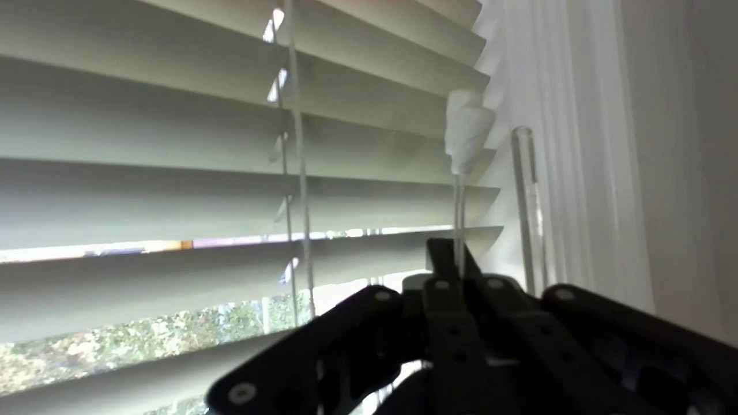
### Let me know the depth of point (445, 342). Answer in a sentence.
The camera is 9.3 cm from point (445, 342).

### how about the slats at (132, 202), is it farther than 20 cm from the camera
no

### Is the distance from the camera to point (535, 229) greater than the distance to point (60, 35)?
yes

